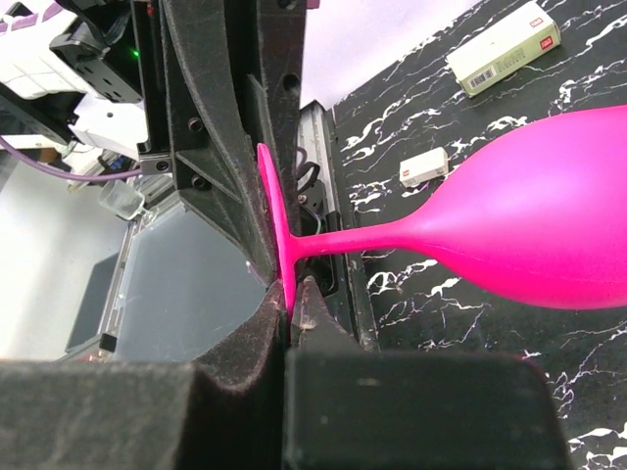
Do you think the surface at column 568, row 373 or the surface at column 77, row 290 is closer to the camera?

surface at column 568, row 373

Tell me how far into the scene the surface at column 120, row 387 sits, measured from the camera. Measure in cm. Leave out the unit.

3.2

Which of the surface at column 159, row 270 and the surface at column 413, row 70 is the camera farther from?

surface at column 159, row 270

Hey, which is nearer the camera, the surface at column 3, row 188 or the surface at column 217, row 105?

surface at column 217, row 105

Please determine how far apart the surface at column 159, row 270 and the surface at column 3, row 188 are. Measure in cm. Leave out the unit.

199.9

If you stretched a string from the surface at column 77, row 290 straight to the surface at column 217, row 105, how long would it be, in cm? Leave out the unit.

256.5

